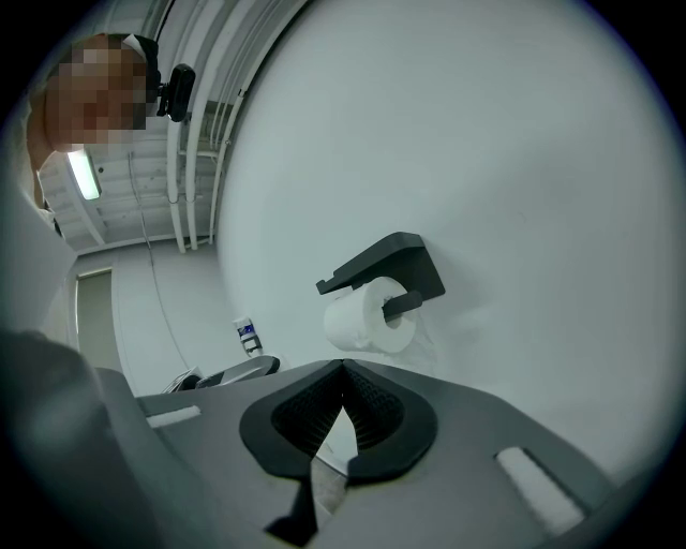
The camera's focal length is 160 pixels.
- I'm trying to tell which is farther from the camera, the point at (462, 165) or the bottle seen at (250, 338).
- the bottle seen at (250, 338)
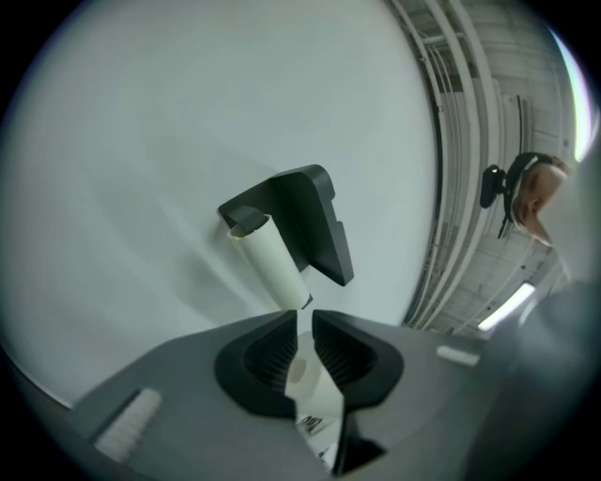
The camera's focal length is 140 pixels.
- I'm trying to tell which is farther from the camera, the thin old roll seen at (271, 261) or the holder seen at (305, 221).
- the holder
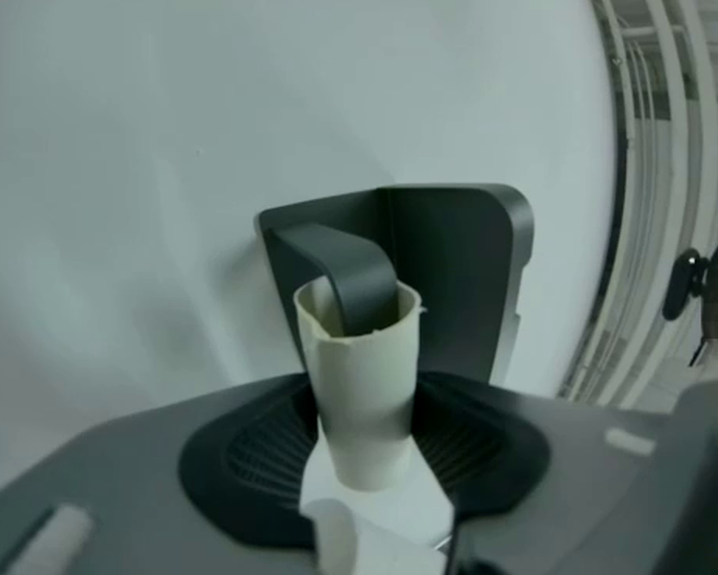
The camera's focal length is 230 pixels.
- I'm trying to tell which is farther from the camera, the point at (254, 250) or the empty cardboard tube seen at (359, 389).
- the point at (254, 250)
